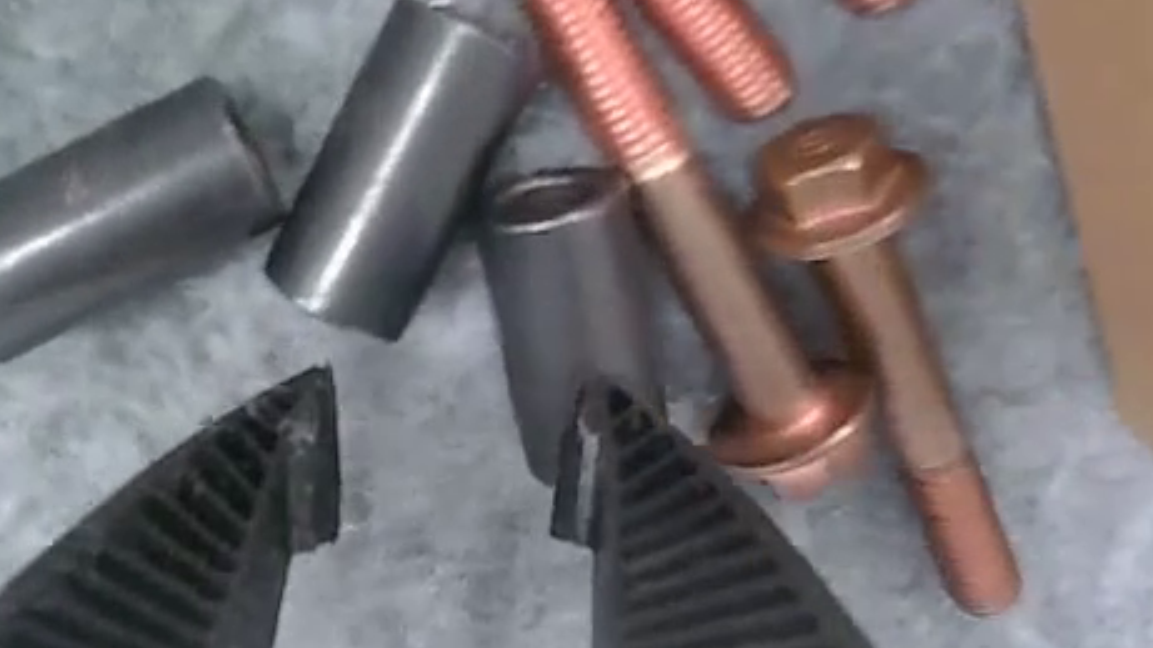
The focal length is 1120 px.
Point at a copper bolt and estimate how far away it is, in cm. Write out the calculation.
Location: (794, 431)
Opposite edges: (541, 37), (831, 478)
Span in pixels = sqrt((831 - 541)**2 + (478 - 37)**2) = 528 px
True span ~ 6.2 cm
Depth = focal length * true span / span in pixels = 1120 * 6.2 / 528 = 13.2 cm
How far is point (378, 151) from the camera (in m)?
0.117
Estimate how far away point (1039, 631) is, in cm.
16.0
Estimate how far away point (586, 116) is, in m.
0.129
